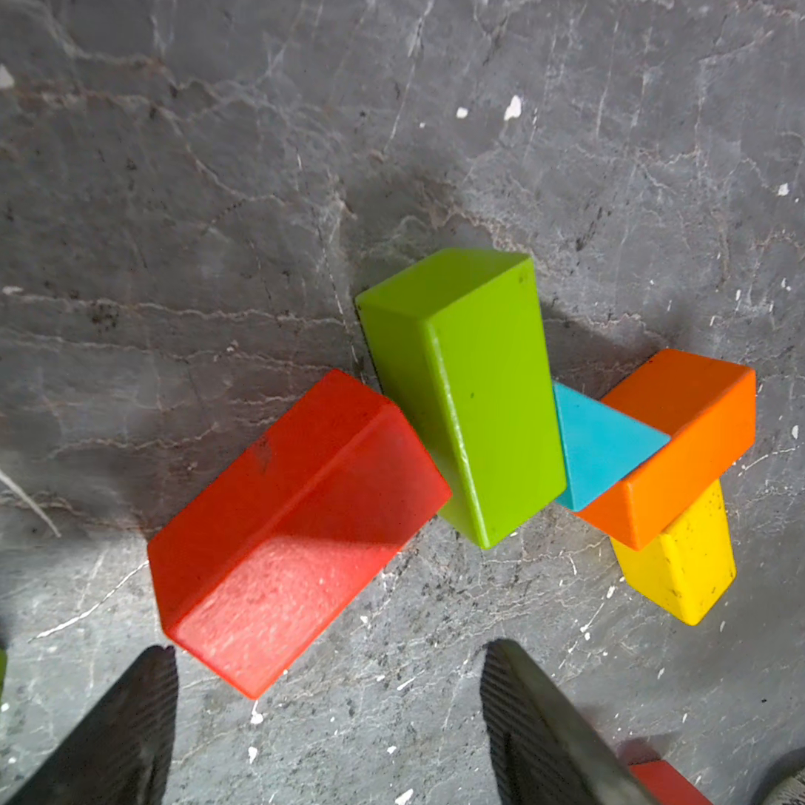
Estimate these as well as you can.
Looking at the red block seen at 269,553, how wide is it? Around 3.8cm, I'd say.
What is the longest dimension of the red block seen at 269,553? 5.8cm, roughly.
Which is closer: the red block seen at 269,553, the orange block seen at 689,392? Should be the red block.
